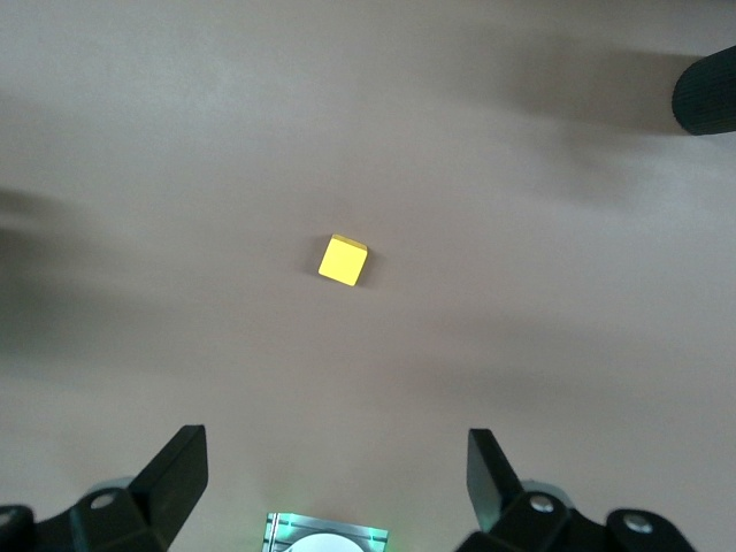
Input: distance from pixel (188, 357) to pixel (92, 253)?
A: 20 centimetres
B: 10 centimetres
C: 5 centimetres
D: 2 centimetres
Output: A: 20 centimetres
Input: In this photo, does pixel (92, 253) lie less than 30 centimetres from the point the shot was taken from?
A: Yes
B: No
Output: B: No
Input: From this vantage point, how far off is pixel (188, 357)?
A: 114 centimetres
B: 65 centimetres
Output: B: 65 centimetres
